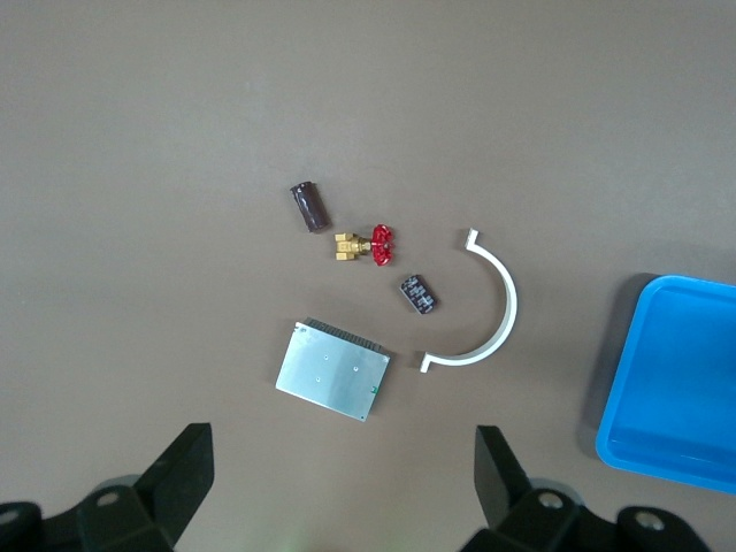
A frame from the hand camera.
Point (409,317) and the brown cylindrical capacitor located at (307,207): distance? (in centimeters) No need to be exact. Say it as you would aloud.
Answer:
Twenty centimetres.
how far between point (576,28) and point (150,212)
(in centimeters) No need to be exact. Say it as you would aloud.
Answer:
Fifty-nine centimetres.
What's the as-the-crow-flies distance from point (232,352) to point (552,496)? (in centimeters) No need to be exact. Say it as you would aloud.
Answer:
Fifty-eight centimetres.
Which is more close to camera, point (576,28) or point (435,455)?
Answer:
Point (576,28).
